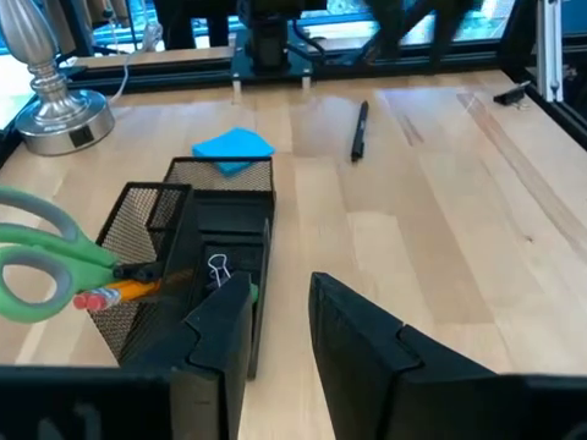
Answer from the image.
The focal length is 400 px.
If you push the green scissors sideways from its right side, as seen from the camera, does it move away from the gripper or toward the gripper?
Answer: away from the gripper
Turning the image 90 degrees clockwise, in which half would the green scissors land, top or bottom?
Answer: top
